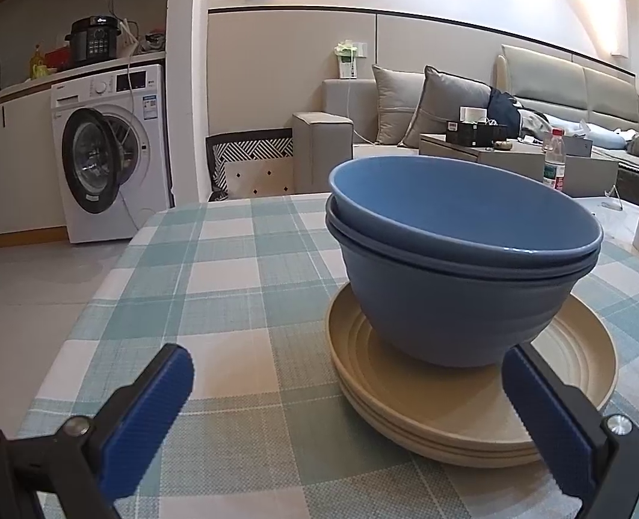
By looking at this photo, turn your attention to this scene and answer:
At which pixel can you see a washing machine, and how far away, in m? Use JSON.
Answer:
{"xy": [112, 152], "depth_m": 1.288}

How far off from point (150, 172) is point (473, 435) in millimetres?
1733

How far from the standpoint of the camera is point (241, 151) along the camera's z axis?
7.019 feet

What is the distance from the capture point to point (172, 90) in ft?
4.836

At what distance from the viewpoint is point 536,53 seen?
2.033 meters

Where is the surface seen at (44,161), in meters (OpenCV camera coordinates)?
(-1.471, -0.485, 1.505)

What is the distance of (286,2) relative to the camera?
1.827 meters

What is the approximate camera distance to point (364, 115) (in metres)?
2.014

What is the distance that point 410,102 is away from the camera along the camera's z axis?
185.3cm

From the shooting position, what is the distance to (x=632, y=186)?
126.9 centimetres

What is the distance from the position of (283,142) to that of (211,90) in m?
0.556

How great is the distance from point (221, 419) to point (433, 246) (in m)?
0.162

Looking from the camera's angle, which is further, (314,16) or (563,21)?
(563,21)

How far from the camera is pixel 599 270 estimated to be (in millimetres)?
361

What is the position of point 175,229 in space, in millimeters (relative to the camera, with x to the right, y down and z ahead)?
(-216, -43, 522)

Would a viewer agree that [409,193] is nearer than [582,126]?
Yes

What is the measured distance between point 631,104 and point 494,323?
3833 millimetres

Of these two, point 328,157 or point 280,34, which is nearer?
point 328,157
